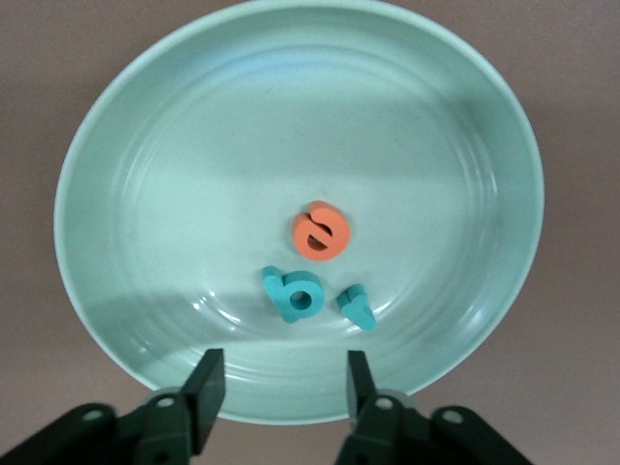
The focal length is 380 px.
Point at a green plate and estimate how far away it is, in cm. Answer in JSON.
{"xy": [116, 127], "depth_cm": 12.8}
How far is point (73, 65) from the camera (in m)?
0.136
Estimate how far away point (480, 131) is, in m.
0.151
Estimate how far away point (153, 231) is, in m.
0.161
